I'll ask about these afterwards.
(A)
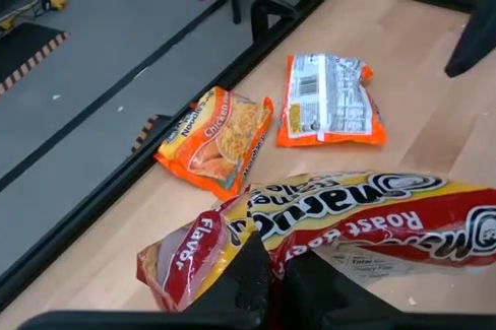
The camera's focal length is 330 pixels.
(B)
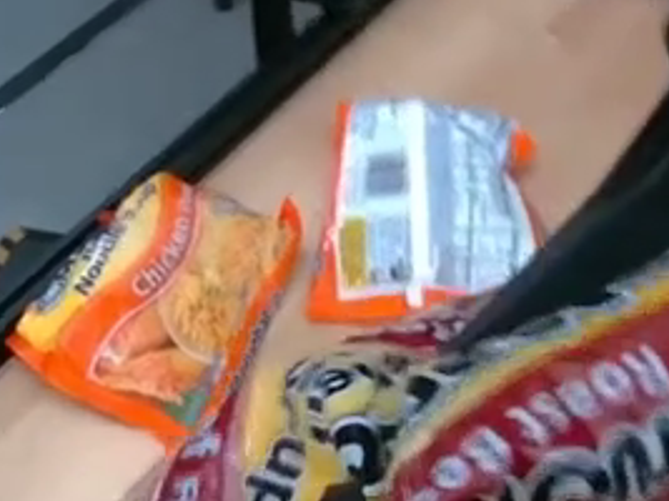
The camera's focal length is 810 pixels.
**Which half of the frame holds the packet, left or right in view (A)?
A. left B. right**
B.

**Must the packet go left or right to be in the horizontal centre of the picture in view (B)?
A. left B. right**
B.

